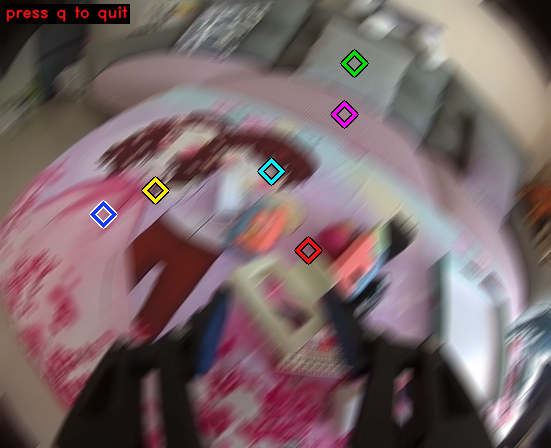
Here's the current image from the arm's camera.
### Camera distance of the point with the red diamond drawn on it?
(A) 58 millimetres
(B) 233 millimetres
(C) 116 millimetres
B

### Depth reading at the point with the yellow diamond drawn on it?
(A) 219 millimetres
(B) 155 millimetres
A

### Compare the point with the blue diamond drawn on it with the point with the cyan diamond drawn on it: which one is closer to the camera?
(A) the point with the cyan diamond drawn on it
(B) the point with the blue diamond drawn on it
B

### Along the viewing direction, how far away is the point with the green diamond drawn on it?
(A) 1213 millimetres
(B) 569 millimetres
B

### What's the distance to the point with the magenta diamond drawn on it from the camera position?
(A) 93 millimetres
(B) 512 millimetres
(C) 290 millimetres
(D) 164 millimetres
B

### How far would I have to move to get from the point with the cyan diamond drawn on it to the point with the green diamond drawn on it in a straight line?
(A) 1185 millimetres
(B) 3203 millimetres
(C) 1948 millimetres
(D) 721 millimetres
D

